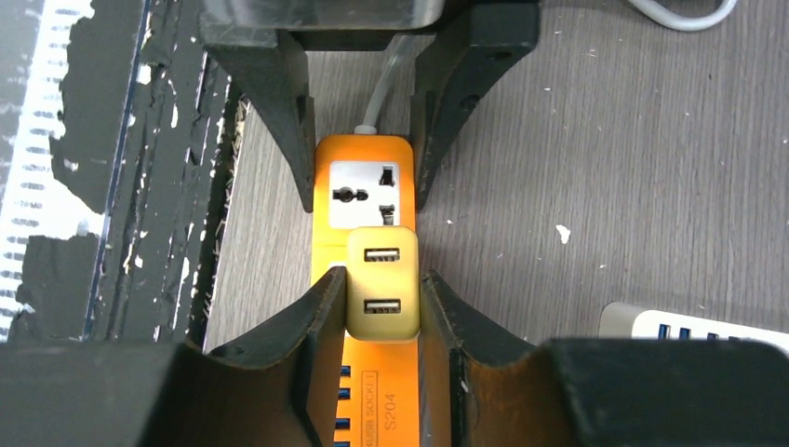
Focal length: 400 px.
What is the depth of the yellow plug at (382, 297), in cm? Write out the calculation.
Actual size ~ 3.9 cm
Endpoints: (382, 226), (382, 341)
Apparent size = 341 - 226 = 115 px
Distance = focal length * actual size / apparent size = 400 * 3.9 / 115 = 13.6 cm
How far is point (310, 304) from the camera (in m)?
0.105
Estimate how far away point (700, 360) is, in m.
0.032
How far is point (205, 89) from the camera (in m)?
0.240
